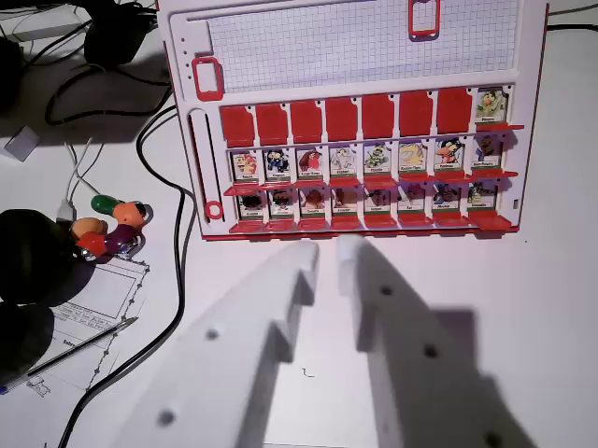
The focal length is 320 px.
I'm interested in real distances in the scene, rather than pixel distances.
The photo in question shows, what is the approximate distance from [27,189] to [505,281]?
0.548 meters

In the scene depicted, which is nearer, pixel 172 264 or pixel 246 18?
pixel 246 18

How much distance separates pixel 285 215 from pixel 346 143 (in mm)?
93

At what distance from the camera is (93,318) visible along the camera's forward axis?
323 mm

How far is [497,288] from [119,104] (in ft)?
1.687

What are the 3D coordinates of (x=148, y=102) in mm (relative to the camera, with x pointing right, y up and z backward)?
(-212, 153, -453)

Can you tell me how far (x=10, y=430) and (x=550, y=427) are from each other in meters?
0.459

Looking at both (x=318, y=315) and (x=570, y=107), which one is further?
(x=570, y=107)

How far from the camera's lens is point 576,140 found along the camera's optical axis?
0.343 m

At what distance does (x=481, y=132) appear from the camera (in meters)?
0.279

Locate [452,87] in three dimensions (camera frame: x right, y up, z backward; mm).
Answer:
(127, 104, -270)

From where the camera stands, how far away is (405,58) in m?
0.269

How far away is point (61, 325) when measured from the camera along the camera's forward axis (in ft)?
1.062

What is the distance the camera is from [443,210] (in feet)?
1.021

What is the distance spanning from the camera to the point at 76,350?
1.020 ft

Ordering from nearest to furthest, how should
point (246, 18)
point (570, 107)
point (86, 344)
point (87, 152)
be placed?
point (246, 18), point (86, 344), point (570, 107), point (87, 152)

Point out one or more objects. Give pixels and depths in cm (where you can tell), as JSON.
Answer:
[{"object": "red-and-white game board", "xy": [356, 121], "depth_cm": 28.7}, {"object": "pen", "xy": [84, 343], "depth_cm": 31.3}, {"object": "black cable", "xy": [177, 242]}, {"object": "white table", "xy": [561, 308], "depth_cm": 28.0}]

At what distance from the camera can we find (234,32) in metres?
0.274
